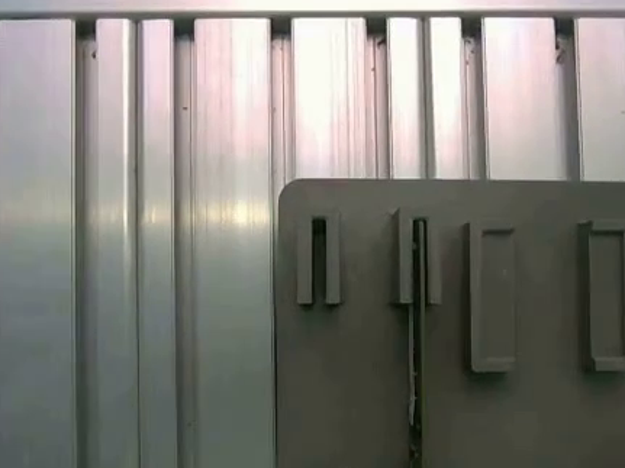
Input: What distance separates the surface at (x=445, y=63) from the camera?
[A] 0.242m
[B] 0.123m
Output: A
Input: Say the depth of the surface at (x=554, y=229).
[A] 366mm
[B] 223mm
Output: B
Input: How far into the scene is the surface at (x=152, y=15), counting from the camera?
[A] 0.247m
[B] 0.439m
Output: A
